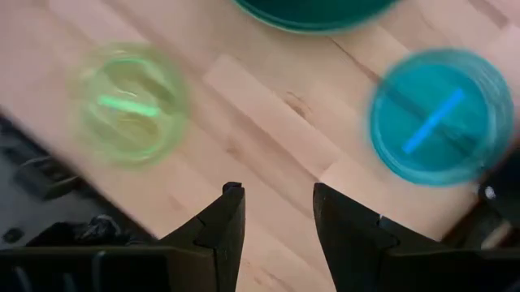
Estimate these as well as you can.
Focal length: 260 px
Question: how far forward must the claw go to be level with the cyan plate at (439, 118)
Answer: 22.1 cm in the pointing direction.

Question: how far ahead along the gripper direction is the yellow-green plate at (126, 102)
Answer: About 24.3 cm, forward only.

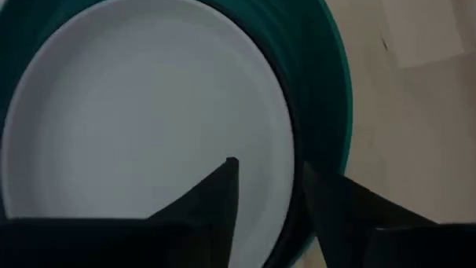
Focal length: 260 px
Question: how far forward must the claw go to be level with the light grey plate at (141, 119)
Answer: 6.9 cm in the pointing direction.

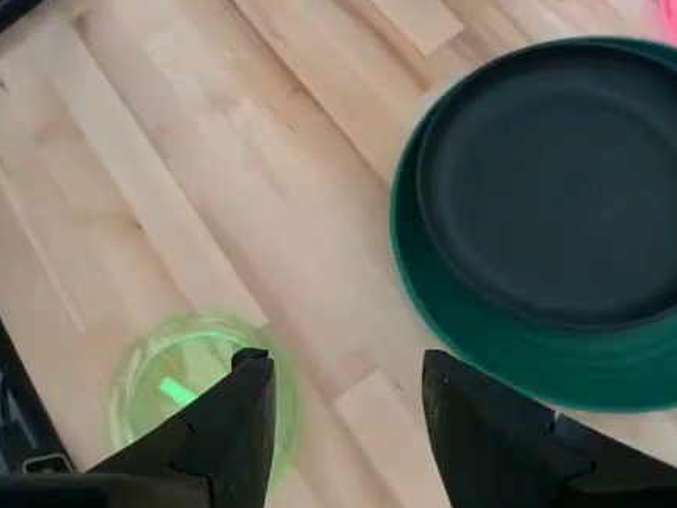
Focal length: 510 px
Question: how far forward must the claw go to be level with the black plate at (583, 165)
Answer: 25.7 cm in the pointing direction.

